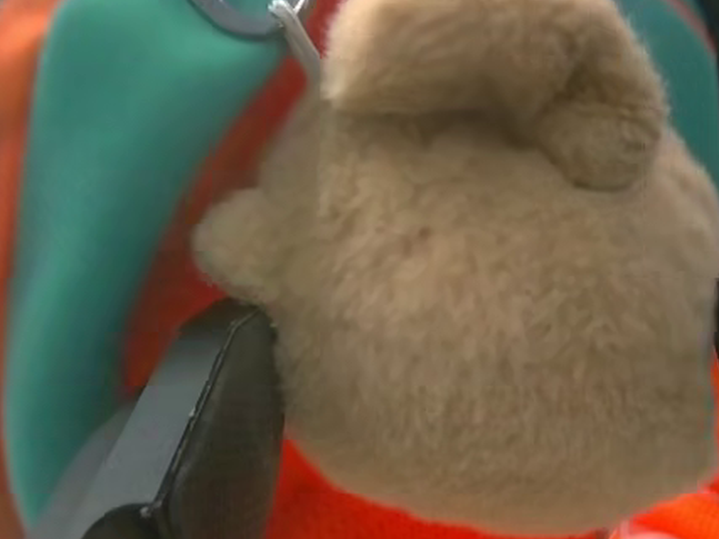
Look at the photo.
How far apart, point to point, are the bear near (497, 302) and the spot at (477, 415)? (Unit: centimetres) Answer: Just about 1.4 centimetres.
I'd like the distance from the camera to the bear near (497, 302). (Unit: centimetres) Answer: Around 7.7 centimetres.
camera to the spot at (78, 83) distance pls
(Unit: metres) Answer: Around 0.086 metres.
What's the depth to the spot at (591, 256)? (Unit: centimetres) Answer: Around 7.8 centimetres.
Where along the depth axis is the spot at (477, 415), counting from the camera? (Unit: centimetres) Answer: 7.8 centimetres, roughly.
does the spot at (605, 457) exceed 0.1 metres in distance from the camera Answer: No
